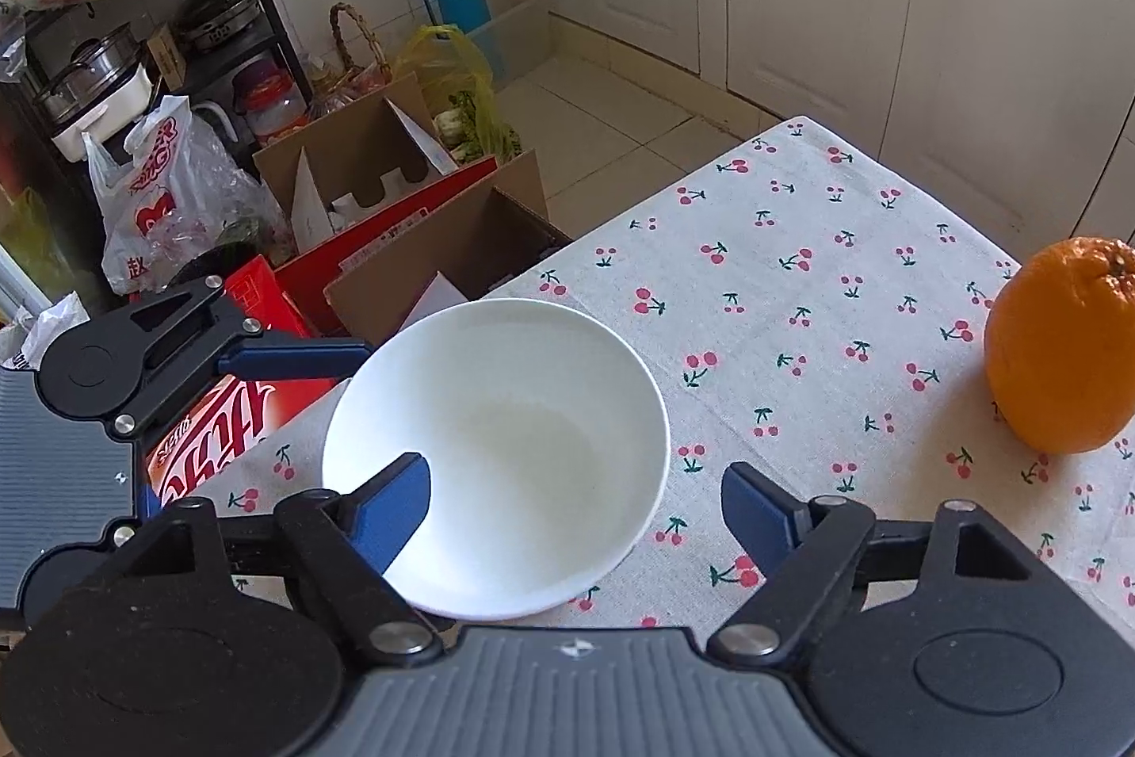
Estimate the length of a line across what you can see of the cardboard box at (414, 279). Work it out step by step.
Actual span ≈ 29.1 cm
Edge pixels: (343, 324), (544, 199)
Apparent span = √((544 − 343)² + (324 − 199)²) = 237 px
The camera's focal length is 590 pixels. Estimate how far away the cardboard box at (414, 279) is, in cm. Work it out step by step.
Distance = focal length × actual span ÷ apparent span = 590 × 29.1 ÷ 237 = 72.4 cm
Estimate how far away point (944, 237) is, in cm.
26.9
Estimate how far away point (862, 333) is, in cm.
24.6
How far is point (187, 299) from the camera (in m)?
0.188
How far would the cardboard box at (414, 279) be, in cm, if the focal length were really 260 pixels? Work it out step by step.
Distance = focal length × actual span ÷ apparent span = 260 × 29.1 ÷ 237 = 31.9 cm
